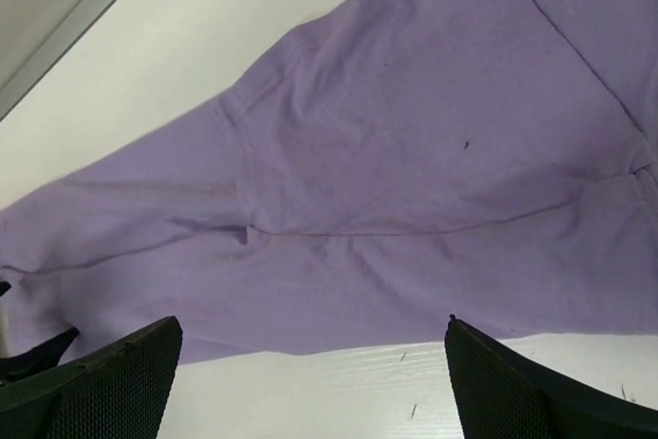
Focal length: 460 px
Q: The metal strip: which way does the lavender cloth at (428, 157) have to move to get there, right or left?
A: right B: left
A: B
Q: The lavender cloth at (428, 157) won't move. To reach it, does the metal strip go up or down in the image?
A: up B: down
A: B
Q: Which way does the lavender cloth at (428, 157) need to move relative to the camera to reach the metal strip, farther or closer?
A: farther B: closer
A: A
